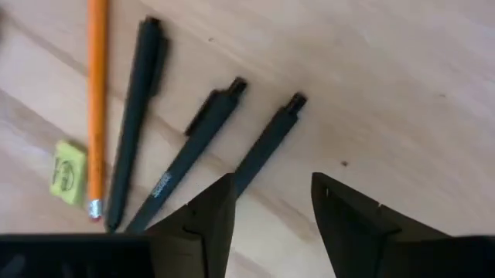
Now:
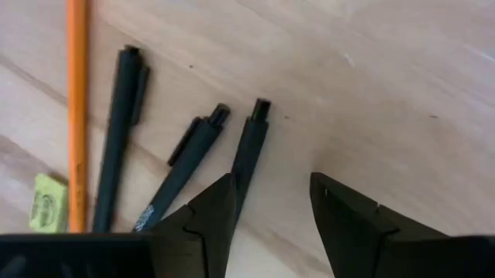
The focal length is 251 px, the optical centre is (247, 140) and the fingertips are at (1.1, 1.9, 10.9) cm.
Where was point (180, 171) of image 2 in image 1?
[196, 142]
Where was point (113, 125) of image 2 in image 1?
[133, 95]
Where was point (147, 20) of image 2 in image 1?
out of view
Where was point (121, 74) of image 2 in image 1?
[141, 45]
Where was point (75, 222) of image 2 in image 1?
[94, 188]
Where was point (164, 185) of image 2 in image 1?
[180, 155]
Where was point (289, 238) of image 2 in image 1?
[297, 207]
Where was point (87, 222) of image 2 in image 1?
[105, 189]
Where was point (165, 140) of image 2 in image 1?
[182, 110]
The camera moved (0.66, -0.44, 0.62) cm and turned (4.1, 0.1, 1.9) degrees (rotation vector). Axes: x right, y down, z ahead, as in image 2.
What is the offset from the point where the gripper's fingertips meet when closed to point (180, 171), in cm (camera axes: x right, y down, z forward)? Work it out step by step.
In image 1: (196, 142)
Lens distortion: small
Without the rotation = (196, 142) rotated by (-4.1, -0.1, -1.9) degrees = (196, 162)
Parallax in x = 196 - 180 = 16 px
Pixels from centre = 196 - 247 = -51 px
Depth = (focal length * move right - pixels from centre * move ahead) / parallax = (251 * 0.66 - (-51) * 0.62) / 16 = (165.66 - (-31.62)) / 16 = 197.28 / 16 = 12.3 cm
Right of the camera = (x - centre x) * depth / focal length = (180 - 247) * 12.3 / 251 = -3.3 cm
Down from the camera = (y - centre y) * depth / focal length = (171 - 140) * 12.3 / 251 = 1.5 cm
Offset = (right, down, depth) - fingertips = (-3.3, 1.5, 12.3) - (1.1, 1.9, 10.9) = (-4.4, -0.4, 1.4) cm
Between the fingers? maybe
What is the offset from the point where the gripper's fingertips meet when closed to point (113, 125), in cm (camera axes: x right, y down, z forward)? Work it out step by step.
In image 1: (133, 95)
Lens distortion: small
Without the rotation = (133, 95) rotated by (-4.1, -0.1, -1.9) degrees = (132, 117)
Parallax in x = 132 - 113 = 19 px
Pixels from centre = 132 - 247 = -115 px
Depth = (focal length * move right - pixels from centre * move ahead) / parallax = (251 * 0.66 - (-115) * 0.62) / 19 = (165.66 - (-71.3)) / 19 = 236.96 / 19 = 12.5 cm
Right of the camera = (x - centre x) * depth / focal length = (113 - 247) * 12.5 / 251 = -6.7 cm
Down from the camera = (y - centre y) * depth / focal length = (125 - 140) * 12.5 / 251 = -0.7 cm
Offset = (right, down, depth) - fingertips = (-6.7, -0.7, 12.5) - (1.1, 1.9, 10.9) = (-7.8, -2.6, 1.6) cm
Between the fingers? no
